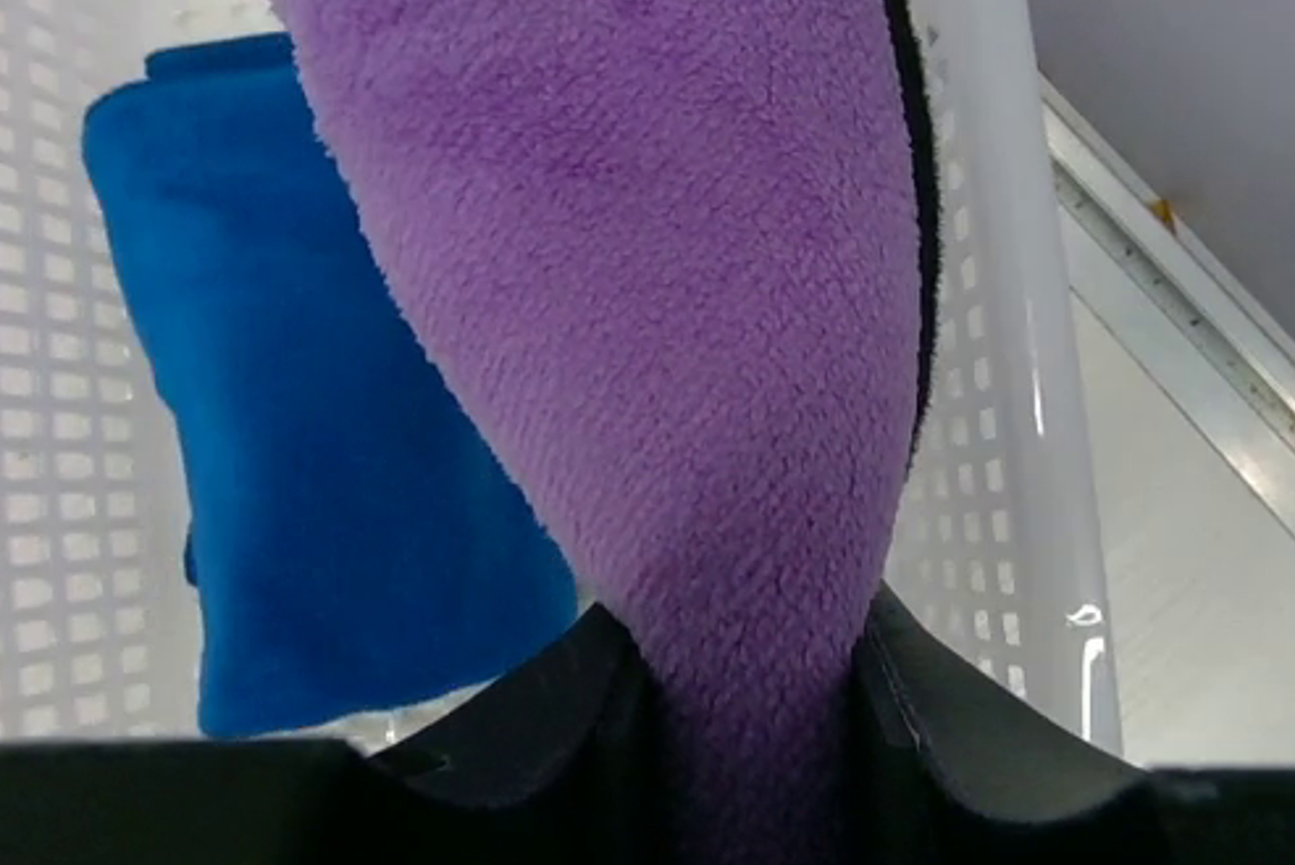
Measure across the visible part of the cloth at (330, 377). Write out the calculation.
Real size ≈ 15.8 cm
Edges: (261, 37), (396, 702)
Apparent size = sqrt((396 - 261)^2 + (702 - 37)^2) = 679 px
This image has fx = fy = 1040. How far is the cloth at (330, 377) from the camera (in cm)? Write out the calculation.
Distance from the camera = focal length * real size / apparent size = 1040 * 15.8 / 679 = 24.2 cm
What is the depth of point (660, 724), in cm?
10.0
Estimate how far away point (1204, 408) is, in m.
0.303
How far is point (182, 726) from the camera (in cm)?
27.5
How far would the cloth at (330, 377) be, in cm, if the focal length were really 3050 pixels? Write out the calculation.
Distance from the camera = focal length * real size / apparent size = 3050 * 15.8 / 679 = 71.0 cm
